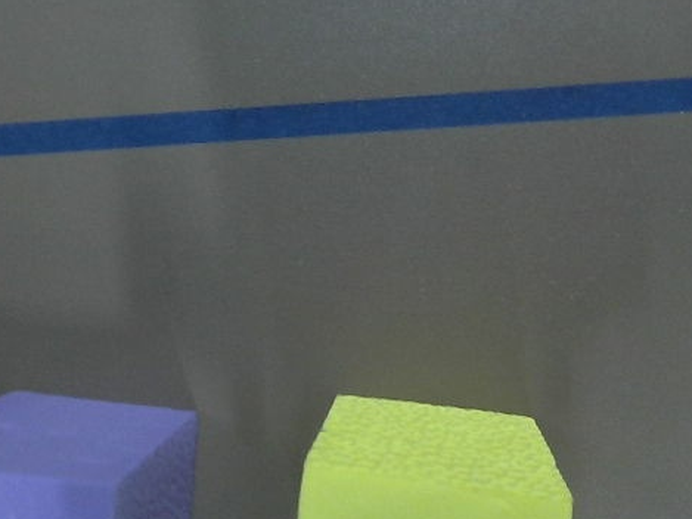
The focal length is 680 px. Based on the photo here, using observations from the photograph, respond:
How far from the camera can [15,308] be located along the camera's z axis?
0.213 metres

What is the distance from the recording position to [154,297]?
0.208m

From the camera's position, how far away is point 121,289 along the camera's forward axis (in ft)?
0.686

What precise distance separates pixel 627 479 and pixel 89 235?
0.177m

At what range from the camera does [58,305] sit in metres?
0.211

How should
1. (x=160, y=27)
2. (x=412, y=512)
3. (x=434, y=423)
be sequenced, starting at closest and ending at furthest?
(x=412, y=512)
(x=434, y=423)
(x=160, y=27)

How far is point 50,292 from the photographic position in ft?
0.693

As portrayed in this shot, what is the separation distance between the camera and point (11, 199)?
21.0cm

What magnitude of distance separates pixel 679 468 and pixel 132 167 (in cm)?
18.6

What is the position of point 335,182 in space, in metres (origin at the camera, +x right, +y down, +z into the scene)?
(-0.003, -0.023, 0.201)

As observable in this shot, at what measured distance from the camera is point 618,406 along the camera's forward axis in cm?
19.8

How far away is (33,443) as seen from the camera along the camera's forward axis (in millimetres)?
172

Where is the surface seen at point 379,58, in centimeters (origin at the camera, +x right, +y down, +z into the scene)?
(1.0, -5.9, 19.7)

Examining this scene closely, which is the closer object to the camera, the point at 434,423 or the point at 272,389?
the point at 434,423

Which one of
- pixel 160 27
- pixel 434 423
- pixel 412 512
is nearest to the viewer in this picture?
pixel 412 512

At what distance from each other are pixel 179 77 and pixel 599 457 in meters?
0.168

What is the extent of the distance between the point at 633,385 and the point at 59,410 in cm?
16.6

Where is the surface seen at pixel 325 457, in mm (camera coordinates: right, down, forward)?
(-4, 42, 146)

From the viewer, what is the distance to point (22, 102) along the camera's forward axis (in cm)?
20.8

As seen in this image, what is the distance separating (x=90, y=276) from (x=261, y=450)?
0.242ft

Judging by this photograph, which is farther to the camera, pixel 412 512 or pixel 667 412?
pixel 667 412

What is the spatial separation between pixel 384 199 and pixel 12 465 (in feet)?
0.378
